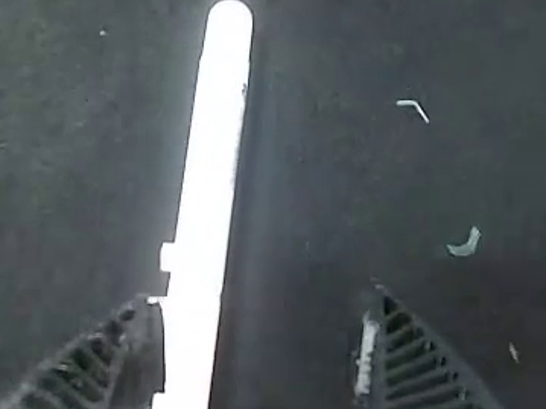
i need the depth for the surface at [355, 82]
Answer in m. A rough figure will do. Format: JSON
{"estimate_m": 0.17}

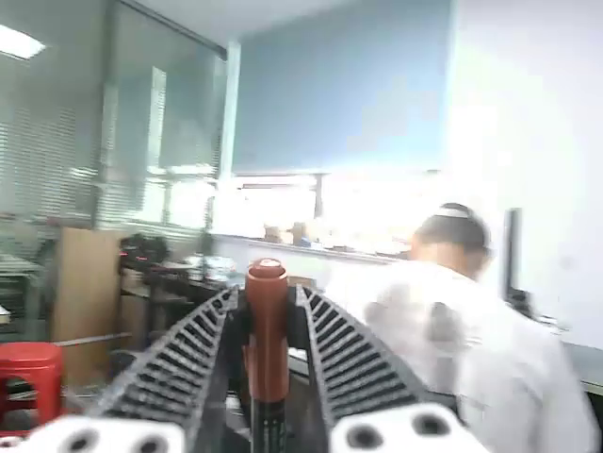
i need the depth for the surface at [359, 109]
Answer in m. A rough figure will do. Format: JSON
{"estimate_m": 2.30}

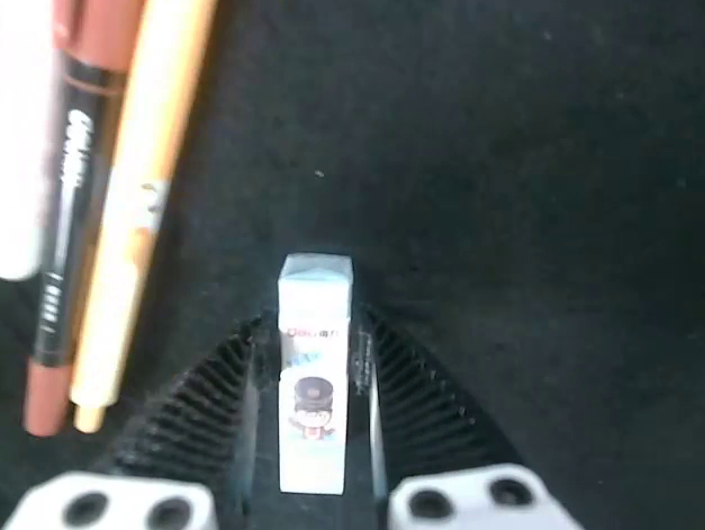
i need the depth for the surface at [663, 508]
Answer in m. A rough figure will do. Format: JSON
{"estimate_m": 0.16}

